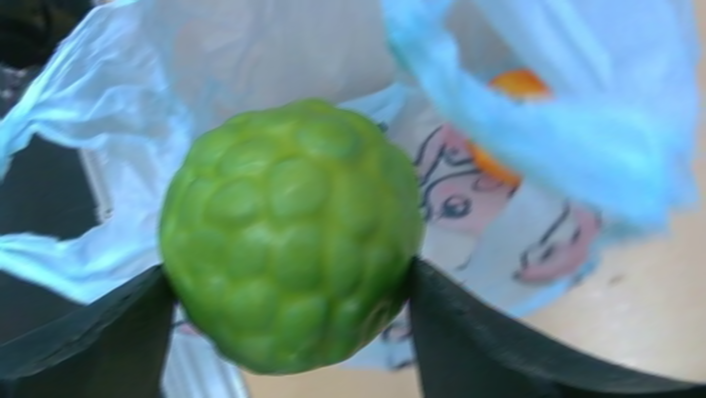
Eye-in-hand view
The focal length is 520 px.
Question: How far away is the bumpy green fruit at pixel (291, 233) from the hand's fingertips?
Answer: 1.3 inches

